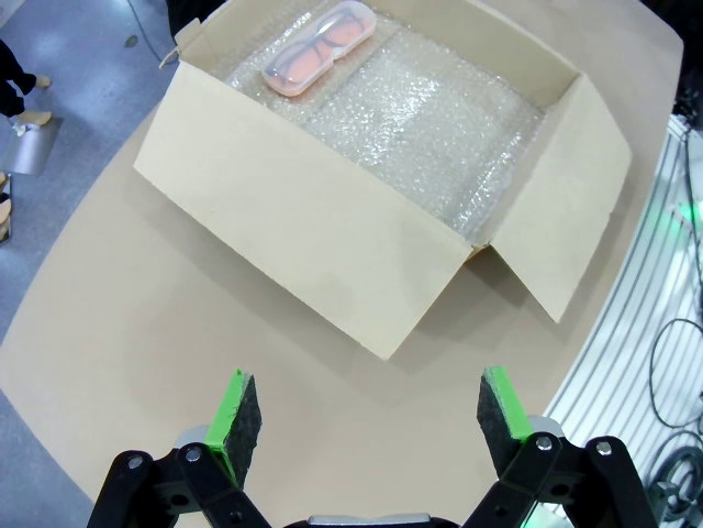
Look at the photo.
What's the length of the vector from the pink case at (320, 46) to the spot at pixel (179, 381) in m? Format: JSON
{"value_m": 0.415}
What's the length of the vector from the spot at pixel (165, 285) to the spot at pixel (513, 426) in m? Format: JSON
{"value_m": 0.400}
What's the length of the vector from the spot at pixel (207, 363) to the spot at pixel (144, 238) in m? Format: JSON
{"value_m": 0.163}
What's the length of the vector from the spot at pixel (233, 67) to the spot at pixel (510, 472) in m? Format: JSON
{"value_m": 0.482}
